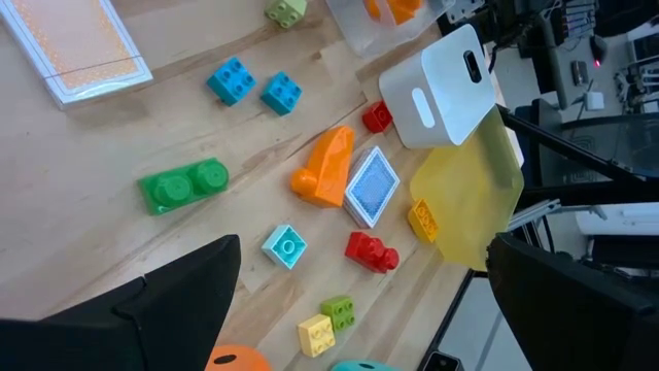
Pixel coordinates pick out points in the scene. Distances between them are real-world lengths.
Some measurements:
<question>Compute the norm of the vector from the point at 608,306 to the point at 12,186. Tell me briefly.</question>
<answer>Roughly 31.1 centimeters.</answer>
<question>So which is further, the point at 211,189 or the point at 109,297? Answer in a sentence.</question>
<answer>I think the point at 211,189.</answer>
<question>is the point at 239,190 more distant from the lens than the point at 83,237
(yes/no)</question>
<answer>yes</answer>
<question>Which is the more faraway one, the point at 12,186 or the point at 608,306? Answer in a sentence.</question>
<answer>My answer is the point at 12,186.</answer>
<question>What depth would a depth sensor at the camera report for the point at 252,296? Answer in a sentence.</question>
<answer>The depth is 32.7 centimeters.</answer>
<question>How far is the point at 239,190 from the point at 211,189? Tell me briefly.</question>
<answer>Around 5.6 centimeters, point to point.</answer>
